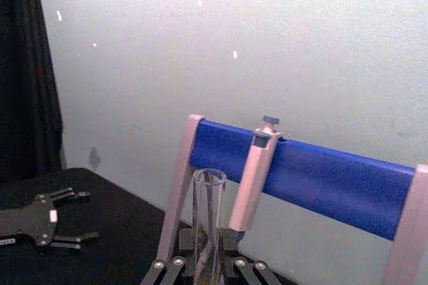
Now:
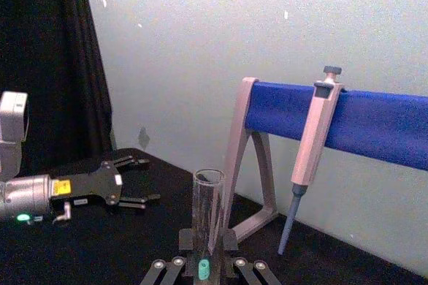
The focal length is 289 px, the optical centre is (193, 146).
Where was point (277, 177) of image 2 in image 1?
[223, 210]
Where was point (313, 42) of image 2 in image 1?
[259, 84]
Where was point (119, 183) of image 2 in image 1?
[54, 219]
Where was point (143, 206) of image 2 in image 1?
[78, 246]
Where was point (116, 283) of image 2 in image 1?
out of view
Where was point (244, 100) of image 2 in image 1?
[189, 137]
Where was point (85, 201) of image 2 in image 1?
[13, 240]
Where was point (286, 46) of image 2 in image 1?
[235, 84]
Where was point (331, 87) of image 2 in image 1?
[269, 137]
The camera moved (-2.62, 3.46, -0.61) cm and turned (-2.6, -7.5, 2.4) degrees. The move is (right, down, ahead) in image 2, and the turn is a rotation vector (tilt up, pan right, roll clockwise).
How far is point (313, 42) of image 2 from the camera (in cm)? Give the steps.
In image 1: (259, 84)
Lens distortion: small
With the camera's turn undone = (259, 84) rotated by (2.6, 7.5, -2.4) degrees = (298, 64)
Parallax in y = 64 - 42 = 22 px
Pixels from centre = 64 - 146 = -82 px
Depth = (focal length * move down - pixels from centre * move ahead) / parallax = (289 * 3.46 - (-82) * (-0.61)) / 22 = (999.94 - 50.02) / 22 = 949.92 / 22 = 43.2 cm
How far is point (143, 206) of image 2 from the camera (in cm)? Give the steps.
In image 1: (78, 246)
Lens distortion: small
With the camera's turn undone = (78, 246) rotated by (2.6, 7.5, -2.4) degrees = (125, 232)
Parallax in y = 232 - 206 = 26 px
Pixels from centre = 232 - 146 = 86 px
Depth = (focal length * move down - pixels from centre * move ahead) / parallax = (289 * 3.46 - 86 * (-0.61)) / 26 = (999.94 - (-52.46)) / 26 = 1052.4 / 26 = 40.5 cm
